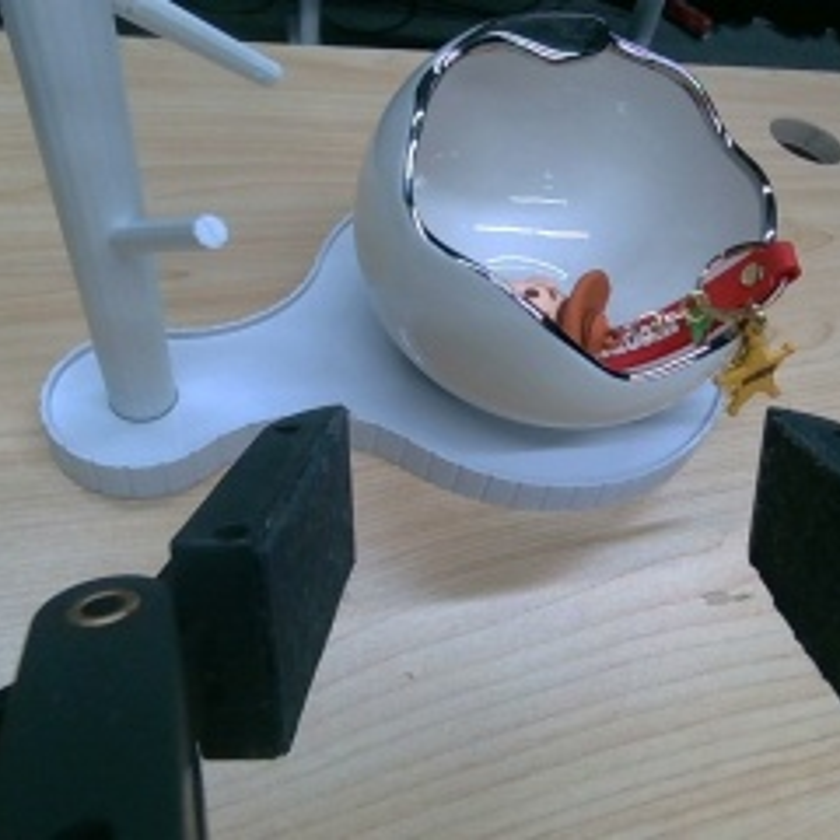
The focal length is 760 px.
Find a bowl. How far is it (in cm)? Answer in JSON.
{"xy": [561, 201], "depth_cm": 29.0}
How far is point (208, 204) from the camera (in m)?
0.320
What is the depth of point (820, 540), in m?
0.087
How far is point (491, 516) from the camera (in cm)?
25.6
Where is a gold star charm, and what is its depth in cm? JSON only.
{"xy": [747, 376], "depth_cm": 24.2}
